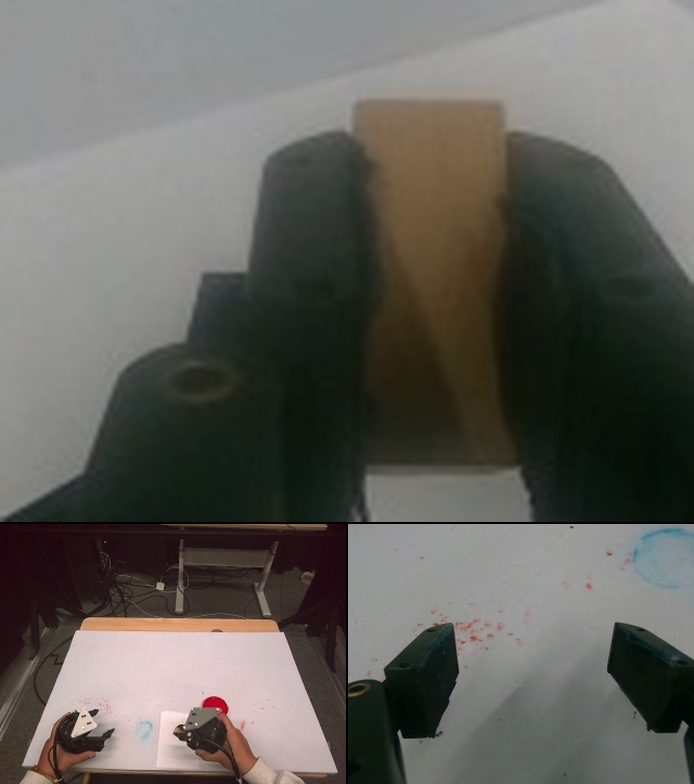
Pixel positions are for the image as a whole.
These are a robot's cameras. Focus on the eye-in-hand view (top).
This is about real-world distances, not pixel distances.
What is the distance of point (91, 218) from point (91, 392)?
29 millimetres

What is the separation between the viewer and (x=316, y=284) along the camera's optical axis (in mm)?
82

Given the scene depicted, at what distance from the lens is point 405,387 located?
9.9cm

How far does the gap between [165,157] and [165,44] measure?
2.3 centimetres

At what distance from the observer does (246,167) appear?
0.557 ft

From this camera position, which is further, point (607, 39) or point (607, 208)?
point (607, 39)

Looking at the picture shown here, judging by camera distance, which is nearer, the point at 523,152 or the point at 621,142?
the point at 523,152

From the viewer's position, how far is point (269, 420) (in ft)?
0.23

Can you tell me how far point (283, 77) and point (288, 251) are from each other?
0.10 metres

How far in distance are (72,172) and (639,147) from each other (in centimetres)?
9.7

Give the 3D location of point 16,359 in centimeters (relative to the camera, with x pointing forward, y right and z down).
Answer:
(15.5, -5.0, 1.5)

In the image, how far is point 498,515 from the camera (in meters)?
0.15

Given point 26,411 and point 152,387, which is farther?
point 26,411

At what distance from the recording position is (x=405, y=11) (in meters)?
0.18

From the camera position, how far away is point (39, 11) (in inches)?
7.04

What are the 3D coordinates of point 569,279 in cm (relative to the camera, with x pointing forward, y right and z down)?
(8.4, 1.8, 0.1)

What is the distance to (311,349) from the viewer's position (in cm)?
7.9
